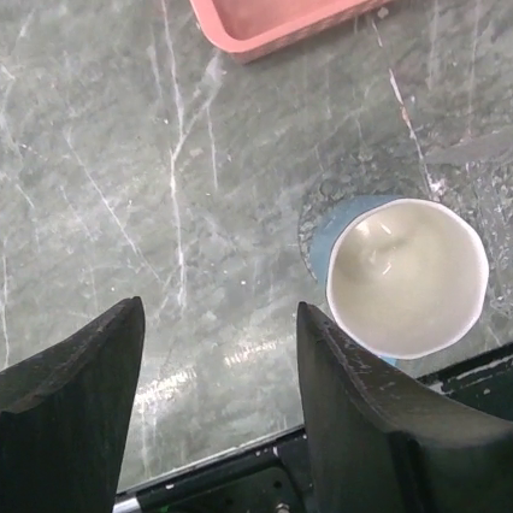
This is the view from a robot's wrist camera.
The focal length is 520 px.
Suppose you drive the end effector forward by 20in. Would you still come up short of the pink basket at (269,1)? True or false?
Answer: False.
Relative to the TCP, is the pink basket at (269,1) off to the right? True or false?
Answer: True.
